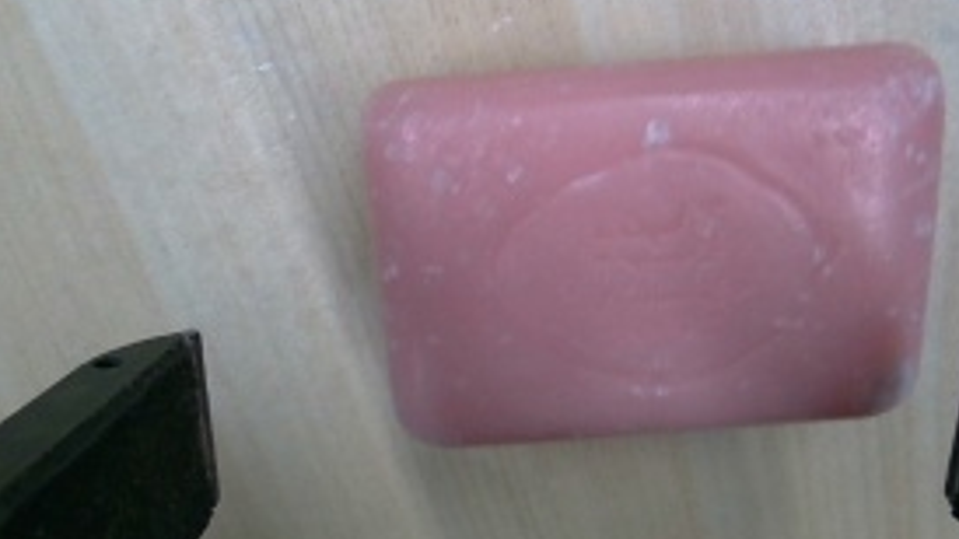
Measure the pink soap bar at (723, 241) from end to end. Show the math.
Real size ≈ 7.3 cm
Edge pixels: (381, 267), (932, 226)
Size in pixels = √((932 - 381)² + (267 - 226)²) = 553 px
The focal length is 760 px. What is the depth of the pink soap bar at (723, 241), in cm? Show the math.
Distance from the camera = focal length · real size / size in pixels = 760 · 7.3 / 553 = 10.0 cm
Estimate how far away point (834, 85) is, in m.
0.10
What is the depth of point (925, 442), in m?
0.14
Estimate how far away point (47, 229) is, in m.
0.13
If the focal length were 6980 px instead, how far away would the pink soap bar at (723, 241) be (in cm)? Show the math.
Distance from the camera = focal length · real size / size in pixels = 6980 · 7.3 / 553 = 92.1 cm
